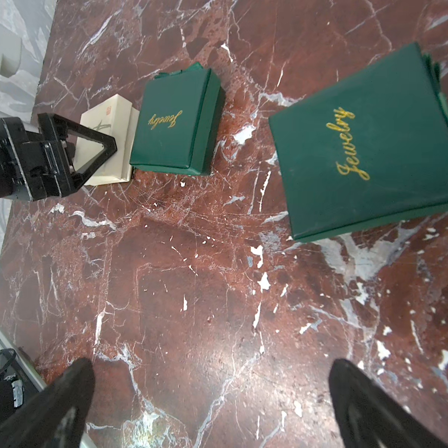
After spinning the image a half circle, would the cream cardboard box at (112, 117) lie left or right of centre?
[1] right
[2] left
1
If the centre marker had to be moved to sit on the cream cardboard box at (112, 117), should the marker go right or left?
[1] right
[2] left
2
